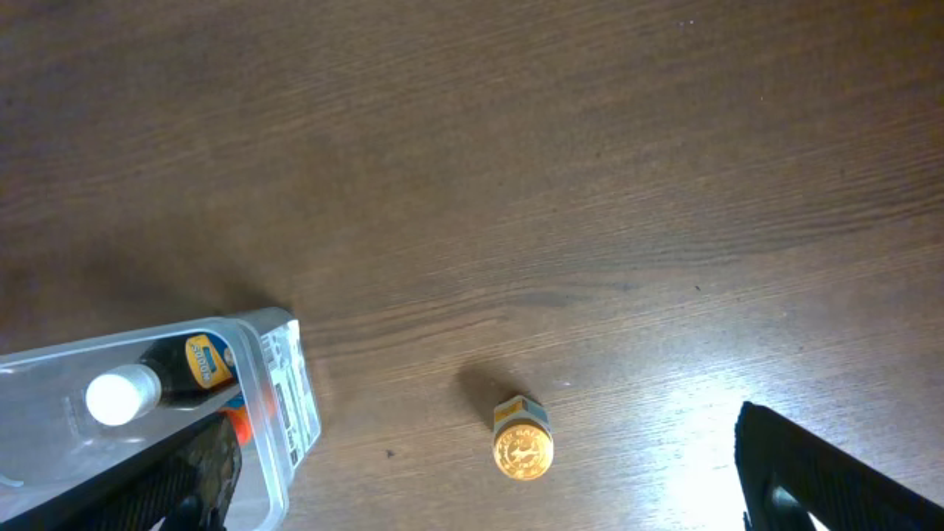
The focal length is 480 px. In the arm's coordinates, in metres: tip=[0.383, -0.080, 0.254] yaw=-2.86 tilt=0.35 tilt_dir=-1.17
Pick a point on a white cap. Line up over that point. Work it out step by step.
White cap: at (123, 393)
Going straight down, the gripper lands at: (485, 284)
Gap right in the image ≈ -0.194 m
Gap up in the image ≈ -0.048 m
Image right, in the arm's axes = (cos(yaw), sin(yaw)) = (cos(-2.86), sin(-2.86)) = (-0.961, -0.278)
Image up, in the arm's axes = (-sin(yaw), cos(yaw)) = (0.278, -0.961)
Move = gap right × image right + gap up × image up = -0.194 × (-0.961, -0.278) + (-0.048) × (0.278, -0.961) = (0.173, 0.100) m
Target = tip + move = (0.383, -0.080) + (0.173, 0.100) = (0.556, 0.020) m
Length of the move = √(0.173² + 0.100²) = 0.200 m
Lined up before the move (within 0.02 m)? 0.200 ≥ 0.02, so no
